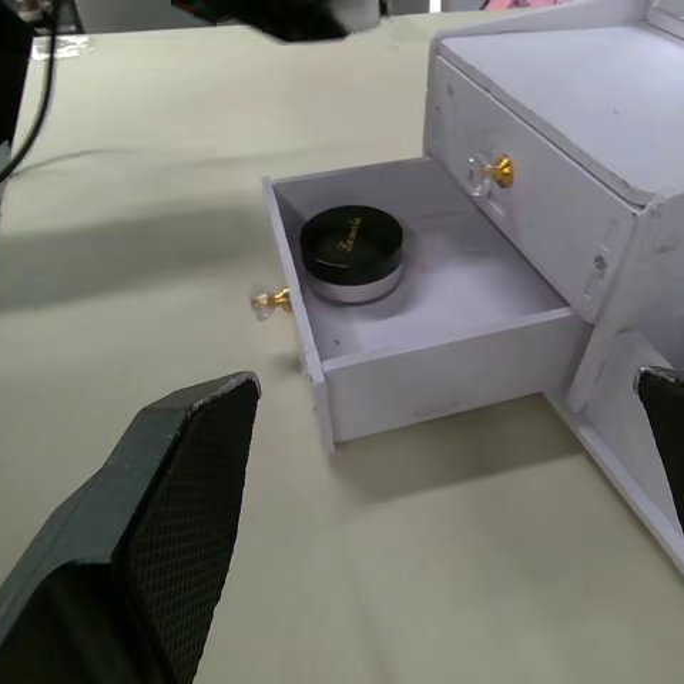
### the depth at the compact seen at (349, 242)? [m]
0.281 metres

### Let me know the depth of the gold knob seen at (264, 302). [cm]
26.4 centimetres

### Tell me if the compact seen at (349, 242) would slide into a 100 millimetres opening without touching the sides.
yes

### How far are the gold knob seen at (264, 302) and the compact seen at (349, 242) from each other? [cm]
5.3 centimetres

